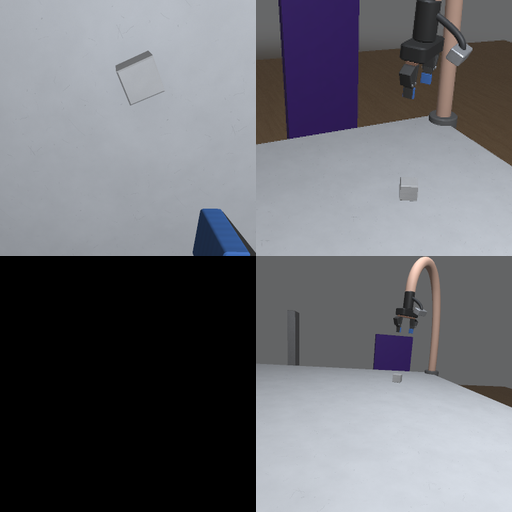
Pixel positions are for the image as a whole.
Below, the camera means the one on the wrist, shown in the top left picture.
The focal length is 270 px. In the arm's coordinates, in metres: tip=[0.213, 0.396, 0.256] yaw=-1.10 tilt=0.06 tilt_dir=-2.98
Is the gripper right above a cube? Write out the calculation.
Cube: pixel (139, 77)
Going straight down, the gripper lands at: (99, 85)
Offset right in the picture: about 0.043 m
Offset up in the picture: about 0.018 m
Picture right, in the arm's axes = (cos(yaw), sin(yaw)) = (cos(-1.10), sin(-1.10)) = (0.454, -0.891)
Picture up, in the arm's axes = (-sin(yaw), cos(yaw)) = (0.891, 0.454)
Move = offset right * picture right + offset up * picture up = 0.043 * (0.454, -0.891) + 0.018 * (0.891, 0.454) = (0.036, -0.030) m
New position = tip + move = (0.213, 0.396) + (0.036, -0.030) = (0.249, 0.366) m
Distance to move = sqrt(0.036^2 + (-0.030)^2) = 0.047 m
Lined up (within 0.02 m)? 0.047 >= 0.02, so no
